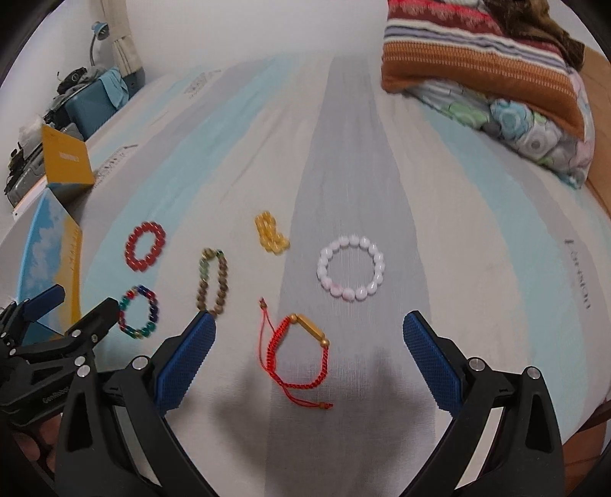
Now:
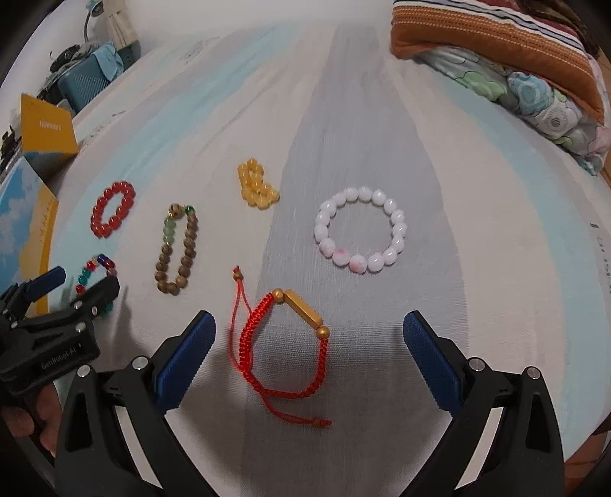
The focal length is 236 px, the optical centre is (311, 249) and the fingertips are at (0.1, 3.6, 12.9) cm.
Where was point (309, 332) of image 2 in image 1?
[315, 343]
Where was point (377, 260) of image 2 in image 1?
[362, 291]
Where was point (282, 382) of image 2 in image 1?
[297, 377]
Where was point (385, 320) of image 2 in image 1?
[369, 334]
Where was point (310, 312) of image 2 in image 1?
[315, 329]
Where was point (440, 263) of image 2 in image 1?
[411, 292]
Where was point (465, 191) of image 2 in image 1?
[437, 230]
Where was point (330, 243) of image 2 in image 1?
[328, 280]
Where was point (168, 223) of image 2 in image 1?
[202, 263]
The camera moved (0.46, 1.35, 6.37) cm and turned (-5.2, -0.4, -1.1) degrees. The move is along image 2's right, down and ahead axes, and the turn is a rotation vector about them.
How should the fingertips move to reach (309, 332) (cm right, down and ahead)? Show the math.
Same point in image 1: (315, 343)
Lens distortion: too large to triangulate
Estimated depth ≈ 13.5 cm
Right of the camera ≈ -0.1 cm
Down from the camera ≈ 4.9 cm
Offset = (right, down, depth) - fingertips = (-0.1, 4.9, 13.5) - (0.1, 3.6, 12.9) = (-0.2, 1.3, 0.6) cm
Between the fingers? maybe
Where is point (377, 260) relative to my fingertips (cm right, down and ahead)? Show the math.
Same point in image 1: (362, 291)
Lens distortion: small
Without the rotation = (362, 291) rotated by (5.2, 0.4, 1.1) degrees = (362, 270)
Parallax in x = 362 - 377 = -15 px
Pixels from centre = 362 - 311 = 51 px
Depth = (focal length · move right - pixels from centre · move ahead) / parallax = (236 · 0.46 - 51 · 6.37) / (-15) = (108.56 - 324.87) / (-15) = -216.31 / (-15) = 14.4 cm
Right of the camera ≈ 4.2 cm
Down from the camera ≈ 0.7 cm
Offset = (right, down, depth) - fingertips = (4.2, 0.7, 14.4) - (0.1, 3.6, 12.9) = (4.1, -2.9, 1.5) cm
Between the fingers? no
